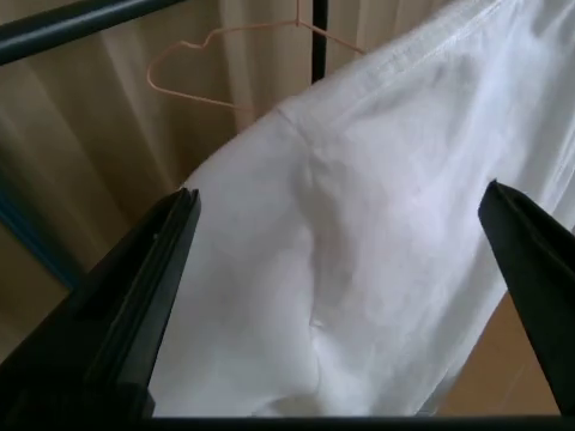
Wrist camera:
> Need the camera-distance difference: the spot at pixel 507,386 minus the spot at pixel 67,155. Give it in centimeters. Digits only.
67.5
> Distance of the spot at pixel 236,122 from the lens (centimeters)? Digits only.
78.3
> Which is nearer in depth, the spot at pixel 72,162 or the spot at pixel 11,331?
spot at pixel 72,162
> how far is it the spot at pixel 106,145 to the spot at pixel 507,386
Give it in centimeters. Digits only.
138.4
> Quick one: depth of the spot at pixel 72,155 (centimeters)? Digits only.
58.5
